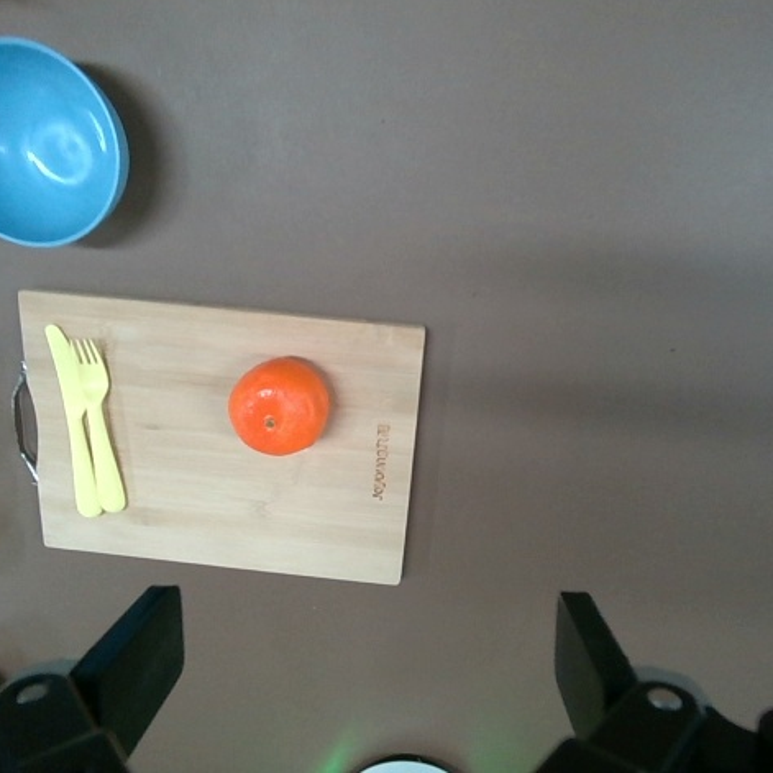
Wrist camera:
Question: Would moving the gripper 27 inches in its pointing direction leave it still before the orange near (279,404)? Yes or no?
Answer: No

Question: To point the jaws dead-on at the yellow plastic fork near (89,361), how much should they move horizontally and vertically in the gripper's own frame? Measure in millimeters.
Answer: Left by 254 millimeters and up by 51 millimeters

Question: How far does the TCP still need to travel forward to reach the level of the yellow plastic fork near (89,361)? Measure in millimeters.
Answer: Around 361 millimeters

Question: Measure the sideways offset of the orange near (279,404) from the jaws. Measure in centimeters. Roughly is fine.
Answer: Left by 9 centimeters

